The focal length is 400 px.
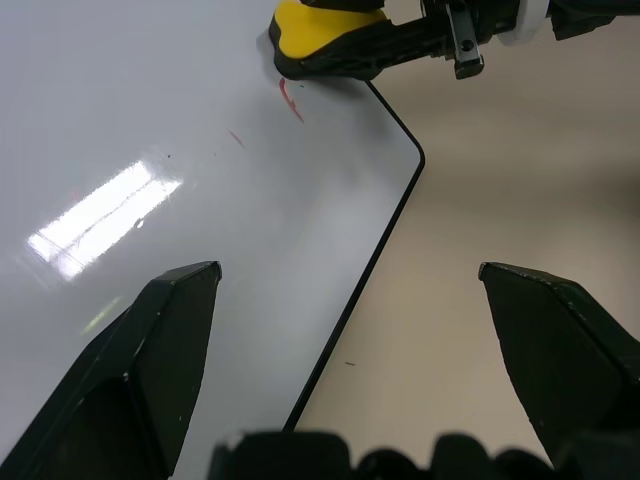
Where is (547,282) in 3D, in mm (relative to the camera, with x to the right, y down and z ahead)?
(45, 8, 78)

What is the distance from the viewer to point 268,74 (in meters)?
0.218

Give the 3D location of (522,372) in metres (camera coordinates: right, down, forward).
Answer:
(0.044, 0.028, 0.085)

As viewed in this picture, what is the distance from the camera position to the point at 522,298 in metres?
0.085

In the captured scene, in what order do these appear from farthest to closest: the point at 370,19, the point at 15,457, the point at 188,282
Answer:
the point at 370,19 > the point at 188,282 > the point at 15,457

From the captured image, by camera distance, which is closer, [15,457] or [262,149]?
[15,457]

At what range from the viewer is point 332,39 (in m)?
0.201

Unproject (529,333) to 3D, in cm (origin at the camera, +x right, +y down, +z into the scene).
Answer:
(4.4, 1.9, 8.2)

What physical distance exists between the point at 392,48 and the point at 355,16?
0.026 metres

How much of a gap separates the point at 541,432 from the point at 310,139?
0.184 meters

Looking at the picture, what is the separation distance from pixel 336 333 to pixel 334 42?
153 millimetres

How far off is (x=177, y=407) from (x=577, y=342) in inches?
2.84

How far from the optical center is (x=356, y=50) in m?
0.200

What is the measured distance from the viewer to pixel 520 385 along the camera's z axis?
0.281 ft

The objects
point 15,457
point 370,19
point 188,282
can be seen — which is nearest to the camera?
point 15,457

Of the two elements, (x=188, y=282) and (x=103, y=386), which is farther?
(x=188, y=282)

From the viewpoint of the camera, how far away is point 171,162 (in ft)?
0.574

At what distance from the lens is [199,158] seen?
184 millimetres

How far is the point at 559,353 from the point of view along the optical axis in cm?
7.2

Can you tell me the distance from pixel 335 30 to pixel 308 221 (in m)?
0.100

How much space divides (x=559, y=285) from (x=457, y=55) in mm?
144

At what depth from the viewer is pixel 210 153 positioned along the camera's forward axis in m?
0.188

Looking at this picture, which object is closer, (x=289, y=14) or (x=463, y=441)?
(x=463, y=441)
